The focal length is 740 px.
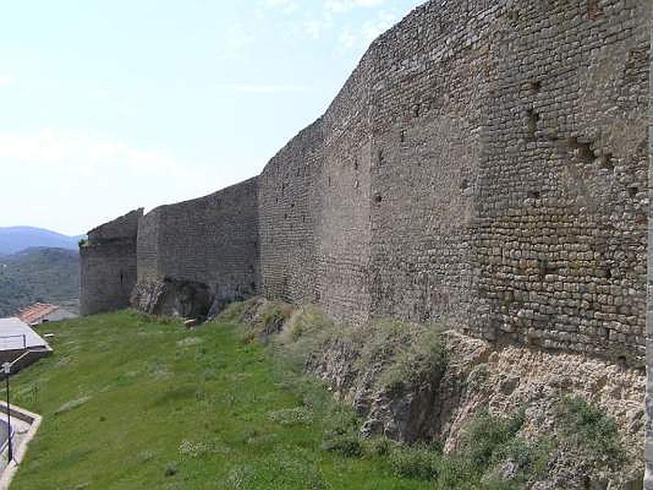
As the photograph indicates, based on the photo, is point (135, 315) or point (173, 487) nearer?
point (173, 487)

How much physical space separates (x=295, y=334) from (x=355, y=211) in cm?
393

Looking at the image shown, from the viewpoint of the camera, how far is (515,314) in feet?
29.6

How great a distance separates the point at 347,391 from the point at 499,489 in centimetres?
483

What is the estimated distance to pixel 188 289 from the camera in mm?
30969

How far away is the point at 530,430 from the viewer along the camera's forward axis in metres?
7.97

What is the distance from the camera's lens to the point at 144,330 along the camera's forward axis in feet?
93.2

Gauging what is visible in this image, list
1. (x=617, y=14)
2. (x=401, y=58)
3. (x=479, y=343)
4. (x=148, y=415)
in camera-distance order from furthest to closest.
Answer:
(x=148, y=415) > (x=401, y=58) > (x=479, y=343) > (x=617, y=14)

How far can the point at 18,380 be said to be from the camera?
2464 centimetres

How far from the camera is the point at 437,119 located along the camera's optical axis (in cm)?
1146

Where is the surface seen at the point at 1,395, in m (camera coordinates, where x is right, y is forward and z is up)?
(-9.87, 22.38, -4.57)

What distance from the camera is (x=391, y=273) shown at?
512 inches

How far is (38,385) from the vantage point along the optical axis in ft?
74.1

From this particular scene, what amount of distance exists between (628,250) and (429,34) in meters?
5.64

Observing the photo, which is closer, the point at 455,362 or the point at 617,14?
the point at 617,14

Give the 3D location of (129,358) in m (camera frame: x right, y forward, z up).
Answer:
(-5.97, 22.33, -3.45)

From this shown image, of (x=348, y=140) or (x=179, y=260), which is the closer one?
(x=348, y=140)

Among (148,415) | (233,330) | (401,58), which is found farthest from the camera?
(233,330)

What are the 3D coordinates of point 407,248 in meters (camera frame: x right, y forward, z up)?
(1.37, 12.48, -0.06)

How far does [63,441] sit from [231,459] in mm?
6594

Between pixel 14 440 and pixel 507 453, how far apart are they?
1389cm

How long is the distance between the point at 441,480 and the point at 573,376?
76.9 inches

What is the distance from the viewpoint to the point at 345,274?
630 inches
